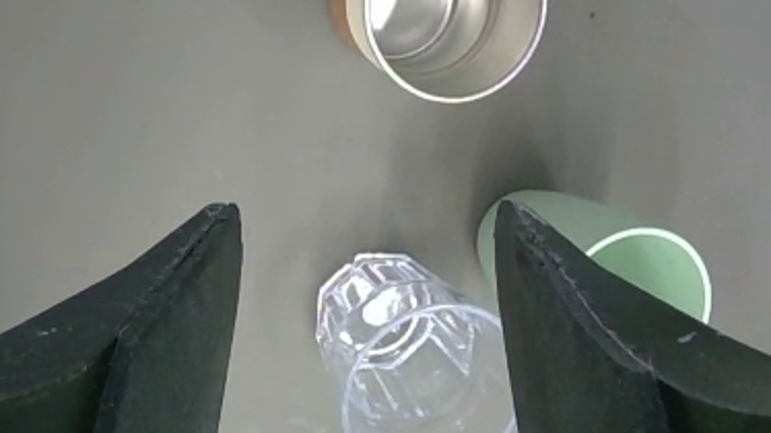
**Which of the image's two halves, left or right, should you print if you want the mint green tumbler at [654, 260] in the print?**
Right.

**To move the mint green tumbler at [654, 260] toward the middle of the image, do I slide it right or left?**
Left.

